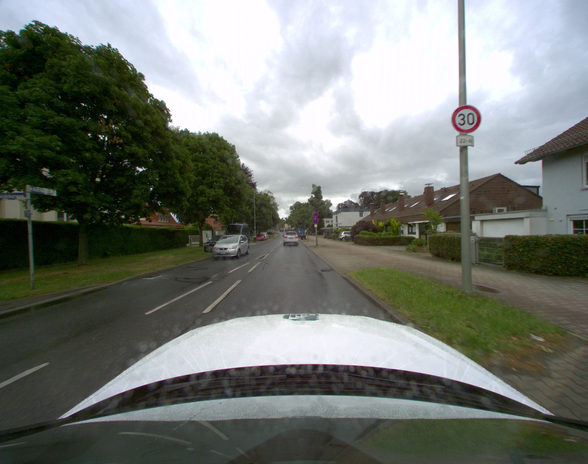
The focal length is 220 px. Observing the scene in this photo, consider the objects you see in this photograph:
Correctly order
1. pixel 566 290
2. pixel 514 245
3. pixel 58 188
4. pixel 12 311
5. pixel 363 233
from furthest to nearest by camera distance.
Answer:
pixel 363 233, pixel 58 188, pixel 514 245, pixel 12 311, pixel 566 290

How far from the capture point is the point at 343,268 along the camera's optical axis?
8672 mm

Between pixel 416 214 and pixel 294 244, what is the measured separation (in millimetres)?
13676

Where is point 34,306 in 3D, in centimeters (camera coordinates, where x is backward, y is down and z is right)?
(-531, 180, -637)

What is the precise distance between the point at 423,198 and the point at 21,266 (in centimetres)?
3406

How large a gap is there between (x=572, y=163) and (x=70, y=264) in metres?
26.3

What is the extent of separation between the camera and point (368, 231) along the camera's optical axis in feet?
83.0

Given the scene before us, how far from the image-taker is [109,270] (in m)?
9.66

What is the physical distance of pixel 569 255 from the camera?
241 inches

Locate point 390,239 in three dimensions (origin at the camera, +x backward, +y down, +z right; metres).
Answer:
(-21.44, 0.88, 9.04)

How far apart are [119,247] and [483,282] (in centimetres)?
2130

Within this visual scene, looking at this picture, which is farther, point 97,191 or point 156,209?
point 156,209

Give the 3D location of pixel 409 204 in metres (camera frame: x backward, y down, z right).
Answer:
(-29.23, -3.41, 14.73)

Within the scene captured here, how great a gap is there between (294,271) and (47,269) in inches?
454

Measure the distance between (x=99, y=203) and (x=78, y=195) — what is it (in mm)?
734

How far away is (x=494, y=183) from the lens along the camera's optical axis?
64.1 feet

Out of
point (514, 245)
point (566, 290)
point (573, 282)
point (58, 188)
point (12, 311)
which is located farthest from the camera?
point (58, 188)

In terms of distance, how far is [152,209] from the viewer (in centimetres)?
1278

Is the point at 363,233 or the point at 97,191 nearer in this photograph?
the point at 97,191

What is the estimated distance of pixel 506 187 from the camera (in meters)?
19.6

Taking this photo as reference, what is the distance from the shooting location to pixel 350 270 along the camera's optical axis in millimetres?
7743

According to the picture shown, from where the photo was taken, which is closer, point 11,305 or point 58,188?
point 11,305

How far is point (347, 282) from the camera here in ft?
21.4
